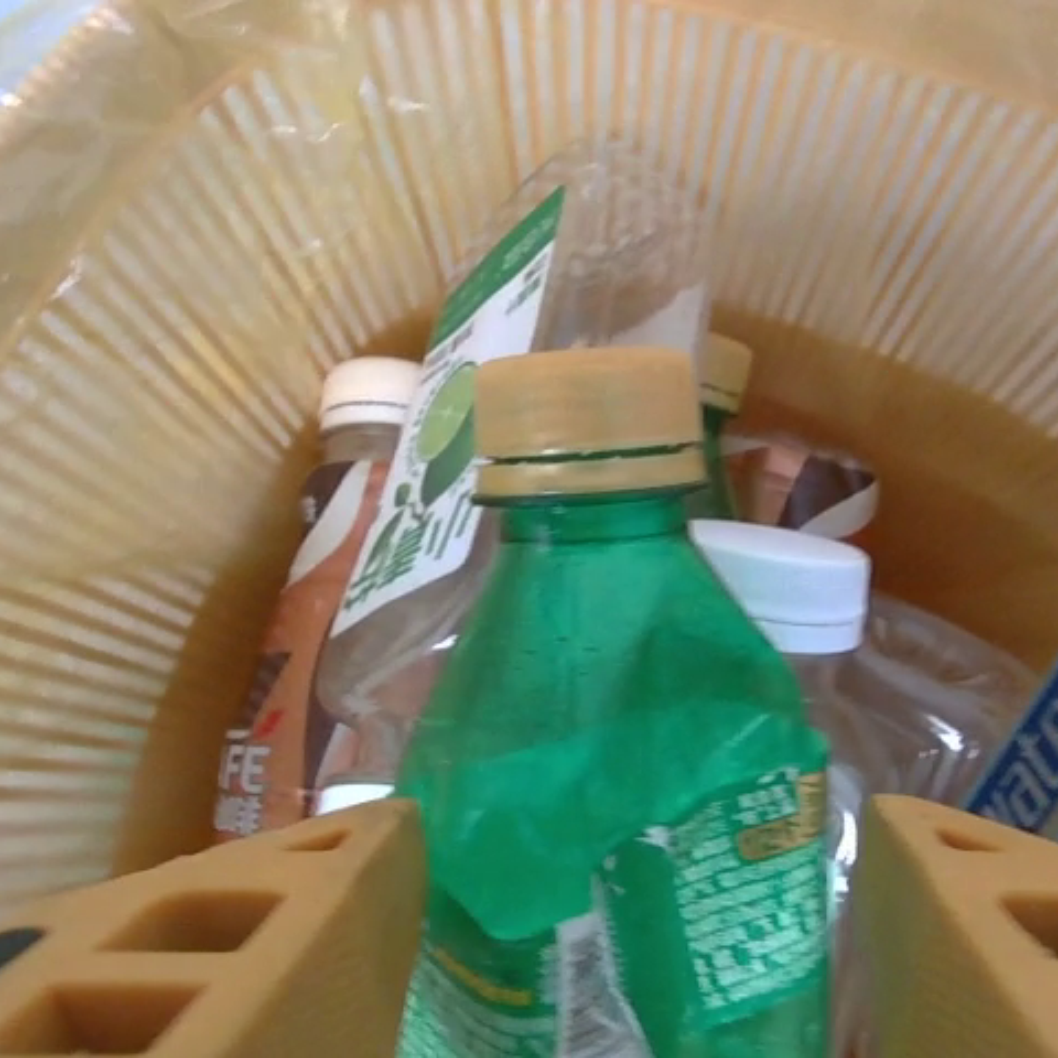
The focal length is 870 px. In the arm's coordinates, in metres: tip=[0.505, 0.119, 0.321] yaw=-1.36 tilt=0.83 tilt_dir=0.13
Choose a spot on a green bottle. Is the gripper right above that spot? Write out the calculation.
Green bottle: pixel (598, 750)
Spot straight below the gripper: (642, 836)
Error right in the picture ≈ -0.004 m
Error up in the picture ≈ 0.008 m
Picture right, in the arm's axes = (cos(yaw), sin(yaw)) = (cos(-1.36), sin(-1.36)) = (0.209, -0.978)
Picture up, in the arm's axes = (-sin(yaw), cos(yaw)) = (0.978, 0.209)
Move = error right × picture right + error up × picture up = -0.004 × (0.209, -0.978) + 0.008 × (0.978, 0.209) = (0.007, 0.006) m
Target = tip + move = (0.505, 0.119) + (0.007, 0.006) = (0.512, 0.125) m
Length of the move = √(0.007² + 0.006²) = 0.009 m
Lined up (within 0.02 m)? 0.009 < 0.02, so yes
